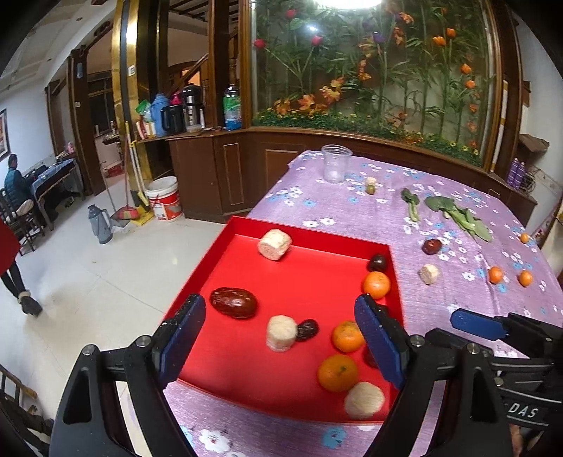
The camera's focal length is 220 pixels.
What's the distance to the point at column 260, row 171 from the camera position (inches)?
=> 60.0 inches or so.
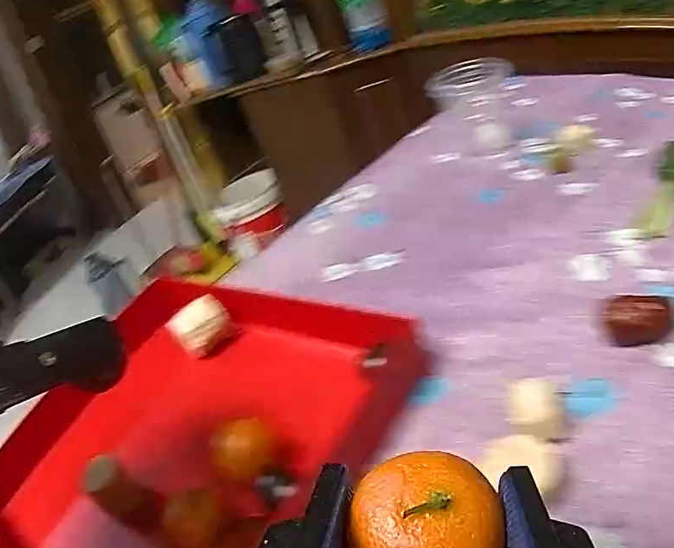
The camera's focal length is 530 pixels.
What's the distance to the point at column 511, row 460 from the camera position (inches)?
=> 7.6 inches or so.
